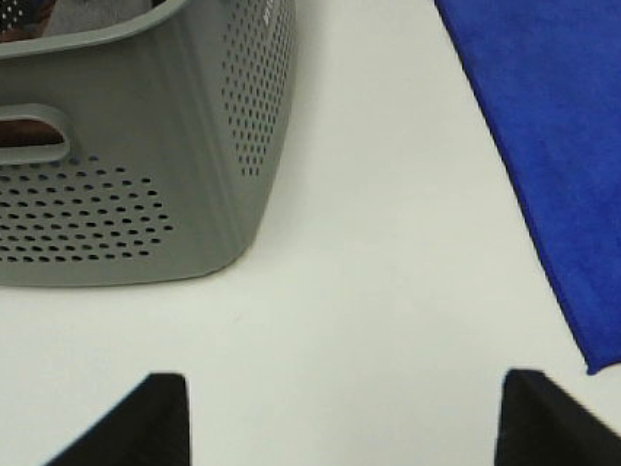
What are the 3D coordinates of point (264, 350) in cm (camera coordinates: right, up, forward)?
(-2.7, -7.0, 42.7)

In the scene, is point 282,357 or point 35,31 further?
point 35,31

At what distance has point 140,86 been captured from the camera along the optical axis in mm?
339

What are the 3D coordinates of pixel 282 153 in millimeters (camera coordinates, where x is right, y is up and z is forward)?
(-21, 59, 538)

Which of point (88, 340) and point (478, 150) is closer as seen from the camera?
point (88, 340)

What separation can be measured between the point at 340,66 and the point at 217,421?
323mm

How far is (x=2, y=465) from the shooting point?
403 millimetres

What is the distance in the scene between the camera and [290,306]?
17.52 inches

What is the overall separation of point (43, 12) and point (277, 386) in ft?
1.17

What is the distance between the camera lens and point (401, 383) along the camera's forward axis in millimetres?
400

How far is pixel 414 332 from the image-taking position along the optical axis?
420 millimetres

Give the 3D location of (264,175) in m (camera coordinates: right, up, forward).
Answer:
(-0.031, 0.039, 0.491)

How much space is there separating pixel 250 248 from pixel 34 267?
0.440 ft

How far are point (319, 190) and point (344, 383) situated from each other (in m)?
0.15

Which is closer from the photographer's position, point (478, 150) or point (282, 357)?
point (282, 357)

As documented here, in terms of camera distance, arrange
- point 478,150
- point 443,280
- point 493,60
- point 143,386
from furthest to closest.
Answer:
point 493,60 > point 478,150 > point 443,280 > point 143,386

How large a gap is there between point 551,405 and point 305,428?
30.2cm

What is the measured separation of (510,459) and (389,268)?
0.34 metres

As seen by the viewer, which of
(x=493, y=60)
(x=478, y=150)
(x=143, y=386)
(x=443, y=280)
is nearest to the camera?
(x=143, y=386)

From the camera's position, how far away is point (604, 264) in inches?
16.98

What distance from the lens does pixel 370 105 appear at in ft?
1.84

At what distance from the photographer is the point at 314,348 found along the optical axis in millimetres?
423

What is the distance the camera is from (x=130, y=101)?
0.34 meters
